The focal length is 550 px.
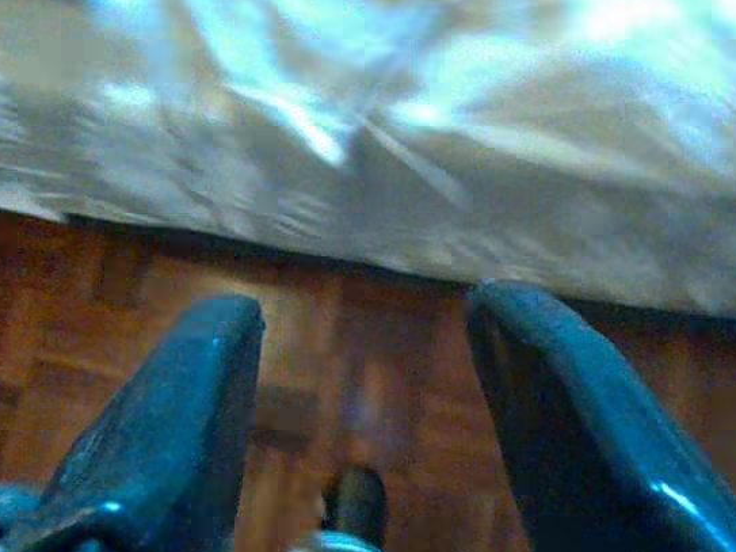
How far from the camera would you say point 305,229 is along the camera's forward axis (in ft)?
1.626

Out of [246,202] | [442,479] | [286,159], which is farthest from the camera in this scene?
[442,479]

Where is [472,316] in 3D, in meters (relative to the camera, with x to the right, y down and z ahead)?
(0.019, 0.008, 0.102)

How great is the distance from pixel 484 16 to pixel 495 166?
3.52 inches

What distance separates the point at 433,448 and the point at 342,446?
0.365 feet

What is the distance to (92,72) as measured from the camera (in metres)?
0.332

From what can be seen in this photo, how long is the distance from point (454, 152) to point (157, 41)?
0.186 metres

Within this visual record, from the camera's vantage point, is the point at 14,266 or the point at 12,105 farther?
the point at 14,266

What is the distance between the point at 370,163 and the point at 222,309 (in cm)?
28.7

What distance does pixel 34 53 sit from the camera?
0.331 meters

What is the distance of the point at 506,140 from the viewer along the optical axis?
0.317 meters

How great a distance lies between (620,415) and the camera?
0.061 m

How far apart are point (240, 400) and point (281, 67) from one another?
0.866ft

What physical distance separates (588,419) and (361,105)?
0.273 metres

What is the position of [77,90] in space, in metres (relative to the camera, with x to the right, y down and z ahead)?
(-0.184, -0.118, 0.343)

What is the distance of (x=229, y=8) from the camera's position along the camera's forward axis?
0.300 m

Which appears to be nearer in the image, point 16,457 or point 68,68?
point 68,68

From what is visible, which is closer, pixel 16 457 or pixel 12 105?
pixel 12 105

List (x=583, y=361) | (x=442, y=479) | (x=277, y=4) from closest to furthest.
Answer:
(x=583, y=361)
(x=277, y=4)
(x=442, y=479)

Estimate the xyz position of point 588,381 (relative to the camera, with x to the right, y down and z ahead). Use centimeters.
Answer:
(2.6, 1.3, 6.5)

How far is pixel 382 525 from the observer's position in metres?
0.632

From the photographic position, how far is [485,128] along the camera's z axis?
12.31 inches

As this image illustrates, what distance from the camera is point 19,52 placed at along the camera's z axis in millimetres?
332
